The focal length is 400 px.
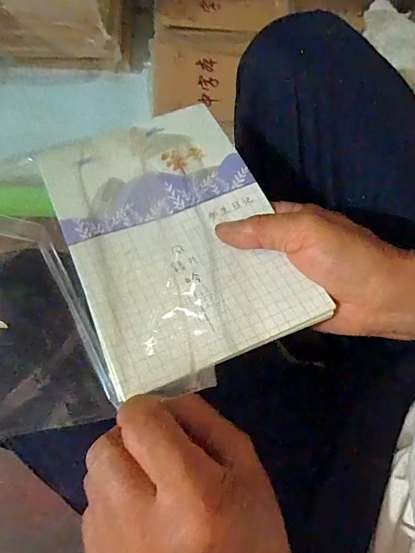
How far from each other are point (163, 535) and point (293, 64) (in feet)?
1.19

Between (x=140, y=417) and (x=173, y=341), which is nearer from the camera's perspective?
(x=140, y=417)

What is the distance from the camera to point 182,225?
0.28 m

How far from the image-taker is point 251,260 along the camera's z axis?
264mm

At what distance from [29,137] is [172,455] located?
62.2cm

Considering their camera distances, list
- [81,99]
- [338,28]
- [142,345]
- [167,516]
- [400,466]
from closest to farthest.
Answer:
1. [167,516]
2. [142,345]
3. [400,466]
4. [338,28]
5. [81,99]

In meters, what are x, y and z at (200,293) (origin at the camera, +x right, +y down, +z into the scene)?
(-0.004, 0.011, 0.251)

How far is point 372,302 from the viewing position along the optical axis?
0.804ft

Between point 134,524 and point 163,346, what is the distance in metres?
0.09

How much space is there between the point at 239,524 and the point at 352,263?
0.15 m

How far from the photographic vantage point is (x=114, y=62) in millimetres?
612

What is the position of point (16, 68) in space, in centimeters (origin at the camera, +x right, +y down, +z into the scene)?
(-29.1, -31.7, 60.9)

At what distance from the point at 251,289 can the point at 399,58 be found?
44.7 centimetres

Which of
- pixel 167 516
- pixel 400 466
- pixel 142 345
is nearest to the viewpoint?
pixel 167 516

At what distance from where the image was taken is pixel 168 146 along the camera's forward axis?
301 mm

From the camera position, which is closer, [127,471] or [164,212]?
[127,471]

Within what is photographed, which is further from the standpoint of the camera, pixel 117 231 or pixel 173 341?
pixel 117 231

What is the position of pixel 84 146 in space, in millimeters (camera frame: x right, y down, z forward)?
(-93, -97, 301)

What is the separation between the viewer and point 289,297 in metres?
0.25

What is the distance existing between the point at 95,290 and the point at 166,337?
2.10 inches

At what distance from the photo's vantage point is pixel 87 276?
0.25 meters

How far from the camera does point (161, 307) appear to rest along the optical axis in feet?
0.80

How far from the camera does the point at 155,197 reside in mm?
283
